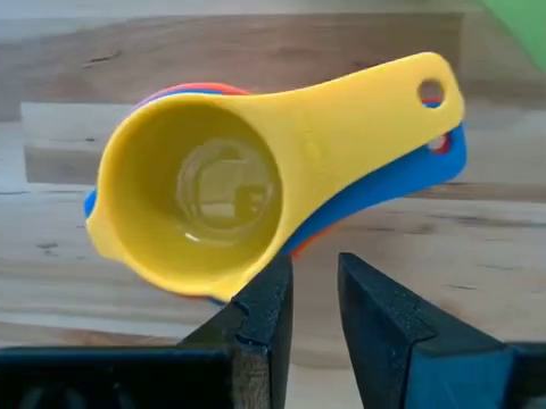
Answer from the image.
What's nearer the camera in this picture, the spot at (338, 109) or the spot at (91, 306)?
The spot at (338, 109) is the nearer one.
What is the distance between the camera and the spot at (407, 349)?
Estimated at 6.0 cm.
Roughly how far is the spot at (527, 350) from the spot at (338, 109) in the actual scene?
Best guess: 10.0 cm.
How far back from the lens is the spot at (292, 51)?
Approximately 18.1 cm.
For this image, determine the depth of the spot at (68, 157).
Maybe 20.7 cm.
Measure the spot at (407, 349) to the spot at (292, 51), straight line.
Straight line: 15.7 cm.
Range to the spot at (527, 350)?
Roughly 3.6 cm from the viewpoint.
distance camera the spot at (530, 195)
I'd say 17.6 cm.
